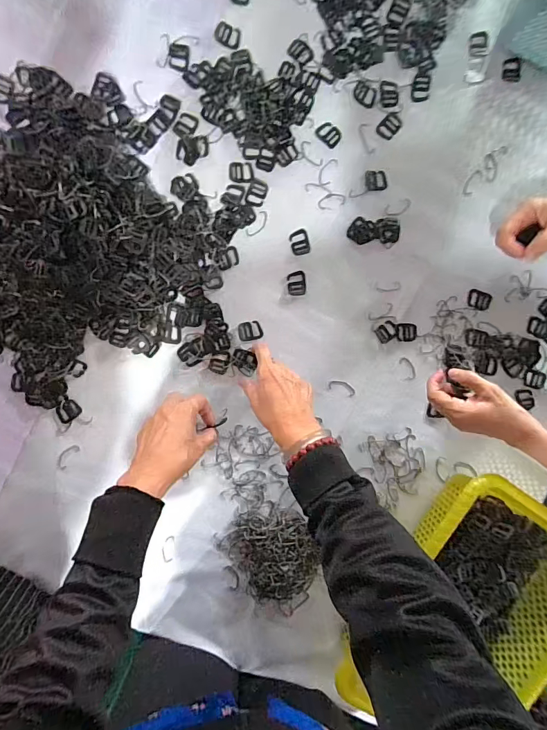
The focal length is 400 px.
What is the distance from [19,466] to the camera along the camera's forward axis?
552 millimetres

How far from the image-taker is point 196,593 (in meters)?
0.595

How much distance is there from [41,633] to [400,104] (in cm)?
70.1

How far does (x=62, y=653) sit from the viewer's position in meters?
0.306

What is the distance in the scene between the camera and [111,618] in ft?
1.094

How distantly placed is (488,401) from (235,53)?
0.547 meters

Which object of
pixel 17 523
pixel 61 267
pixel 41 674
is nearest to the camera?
pixel 41 674

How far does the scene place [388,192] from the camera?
0.549 metres

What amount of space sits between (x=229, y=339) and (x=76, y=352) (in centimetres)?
20.5

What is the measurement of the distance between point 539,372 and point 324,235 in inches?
14.85

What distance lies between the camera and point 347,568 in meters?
0.348

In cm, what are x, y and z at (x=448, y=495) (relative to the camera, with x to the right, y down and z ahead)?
(24.7, 18.4, 56.4)

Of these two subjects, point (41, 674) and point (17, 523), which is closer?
point (41, 674)

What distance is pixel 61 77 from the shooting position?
20.17 inches

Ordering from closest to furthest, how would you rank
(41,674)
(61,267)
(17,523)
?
(41,674) → (61,267) → (17,523)

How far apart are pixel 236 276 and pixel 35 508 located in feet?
1.394

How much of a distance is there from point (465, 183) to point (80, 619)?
66.7cm

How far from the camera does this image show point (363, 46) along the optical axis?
0.531 metres

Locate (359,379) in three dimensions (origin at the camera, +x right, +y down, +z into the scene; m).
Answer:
(0.123, 0.020, 0.572)

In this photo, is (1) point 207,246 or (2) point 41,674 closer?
(2) point 41,674

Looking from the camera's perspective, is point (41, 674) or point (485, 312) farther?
point (485, 312)

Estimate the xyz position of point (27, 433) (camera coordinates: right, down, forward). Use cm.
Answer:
(-33.8, 9.5, 54.9)

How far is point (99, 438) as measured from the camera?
1.816 ft
